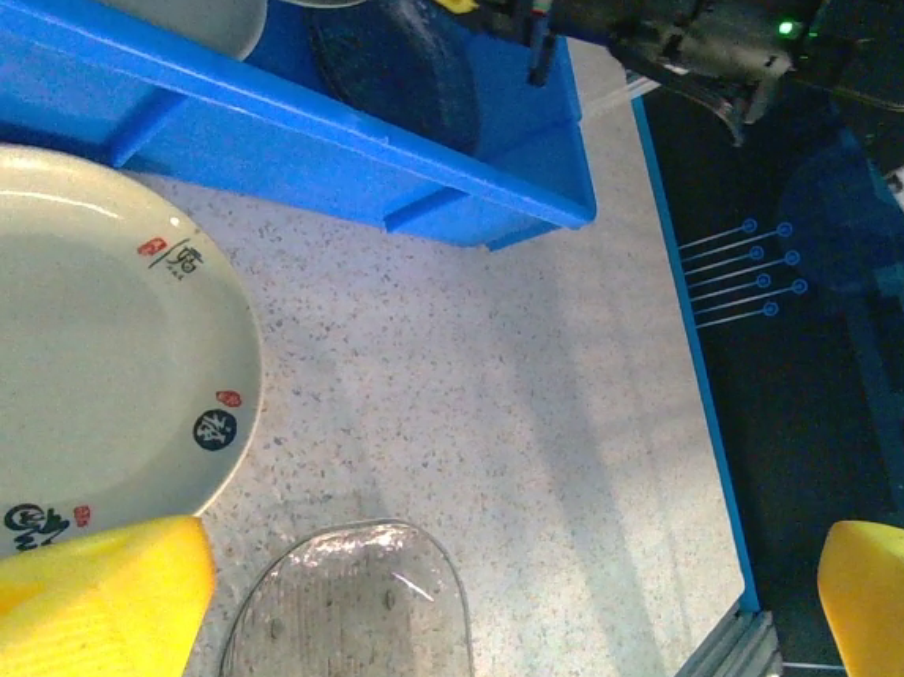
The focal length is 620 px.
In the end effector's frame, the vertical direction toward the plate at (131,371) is down.
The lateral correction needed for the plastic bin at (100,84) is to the left.
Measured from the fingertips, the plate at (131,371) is 8 in away.
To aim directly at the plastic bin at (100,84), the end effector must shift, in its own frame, up.
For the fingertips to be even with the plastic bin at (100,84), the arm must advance 6 in.
